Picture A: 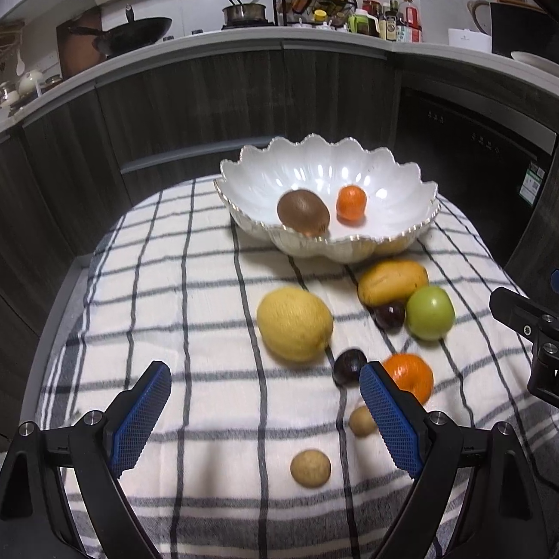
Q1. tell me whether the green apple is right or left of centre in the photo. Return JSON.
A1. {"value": "right"}

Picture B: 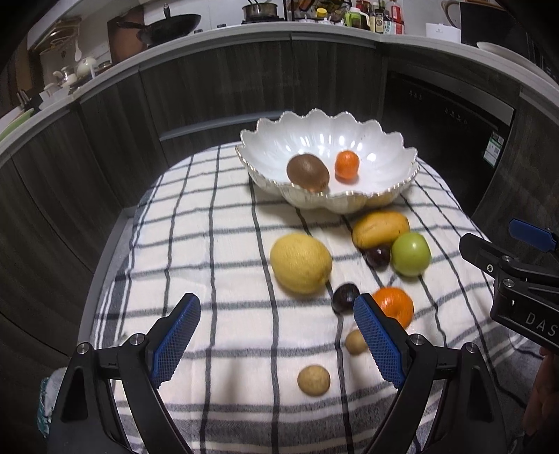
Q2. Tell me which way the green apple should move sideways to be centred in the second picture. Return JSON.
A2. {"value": "left"}

